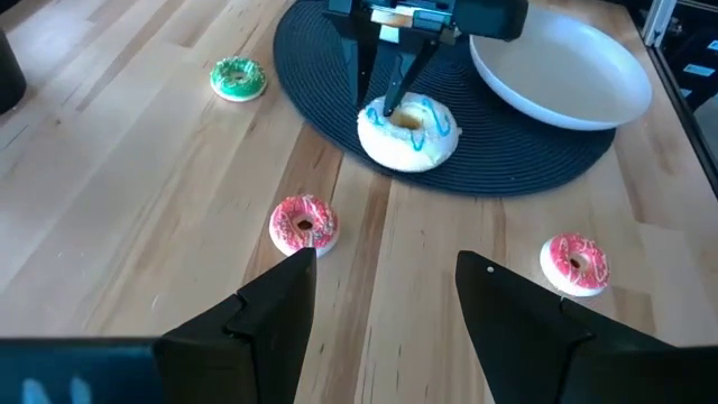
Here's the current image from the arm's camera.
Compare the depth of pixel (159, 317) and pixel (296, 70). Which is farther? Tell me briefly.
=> Farther: pixel (296, 70)
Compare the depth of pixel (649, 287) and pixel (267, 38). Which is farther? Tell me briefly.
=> Farther: pixel (267, 38)
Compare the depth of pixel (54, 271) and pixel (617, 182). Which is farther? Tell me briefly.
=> Farther: pixel (617, 182)
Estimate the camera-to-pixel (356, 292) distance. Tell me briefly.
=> Pixel (356, 292) sits about 9.9 in away.
